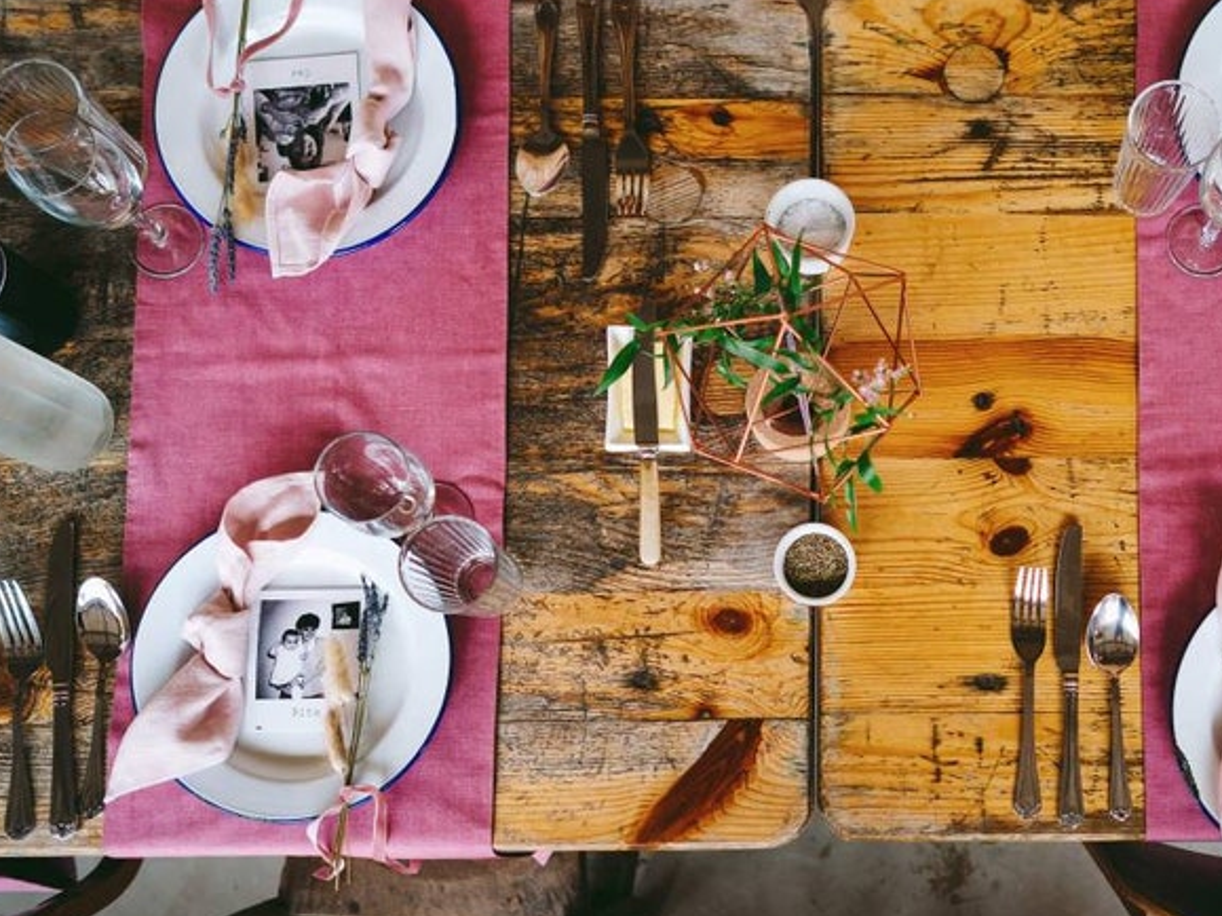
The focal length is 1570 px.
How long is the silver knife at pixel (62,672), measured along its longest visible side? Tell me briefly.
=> Approximately 23.7 cm.
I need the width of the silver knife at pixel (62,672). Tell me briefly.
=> Probably around 2.0 cm.
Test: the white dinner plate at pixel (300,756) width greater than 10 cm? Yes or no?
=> yes
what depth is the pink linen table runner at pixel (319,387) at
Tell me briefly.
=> Around 121.7 cm.
